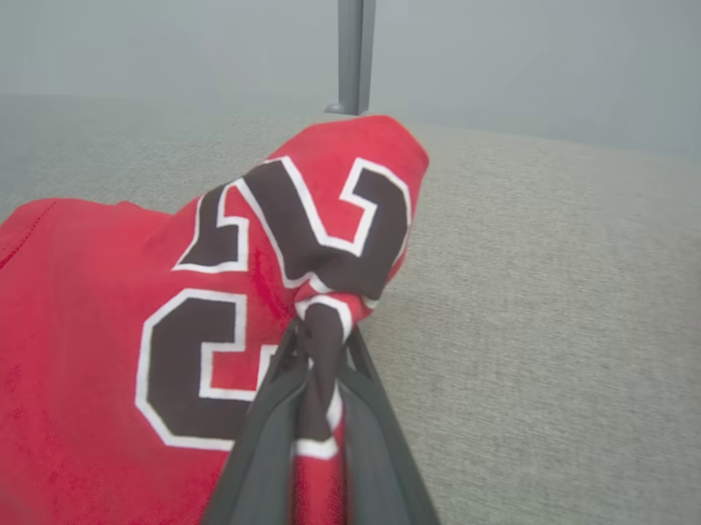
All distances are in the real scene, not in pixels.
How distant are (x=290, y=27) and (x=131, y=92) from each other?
1.327ft

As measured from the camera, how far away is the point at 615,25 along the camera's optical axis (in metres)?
0.509

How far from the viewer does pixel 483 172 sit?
0.288 m

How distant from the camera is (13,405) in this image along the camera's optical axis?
0.132 m

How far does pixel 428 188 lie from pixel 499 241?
0.213ft

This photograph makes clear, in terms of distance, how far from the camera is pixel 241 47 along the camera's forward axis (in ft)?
2.134

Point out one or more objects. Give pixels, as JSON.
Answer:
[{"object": "cloth", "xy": [89, 328]}]

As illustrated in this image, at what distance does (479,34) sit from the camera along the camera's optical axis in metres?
0.552

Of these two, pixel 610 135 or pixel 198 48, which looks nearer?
pixel 610 135

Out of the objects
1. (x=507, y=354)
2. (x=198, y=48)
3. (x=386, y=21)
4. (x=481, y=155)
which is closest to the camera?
(x=507, y=354)

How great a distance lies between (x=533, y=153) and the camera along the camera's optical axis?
325 millimetres

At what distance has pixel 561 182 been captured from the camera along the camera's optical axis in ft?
0.935

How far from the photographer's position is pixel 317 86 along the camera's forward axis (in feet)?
2.202

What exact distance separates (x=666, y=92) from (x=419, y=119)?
34.3 centimetres

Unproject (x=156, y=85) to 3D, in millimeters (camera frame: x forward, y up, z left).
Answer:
(735, 370, 405)

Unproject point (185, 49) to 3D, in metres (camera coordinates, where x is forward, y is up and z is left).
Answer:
(0.672, 0.401, 0.311)

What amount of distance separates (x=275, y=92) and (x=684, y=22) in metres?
0.600

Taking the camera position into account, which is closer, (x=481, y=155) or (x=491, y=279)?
(x=491, y=279)
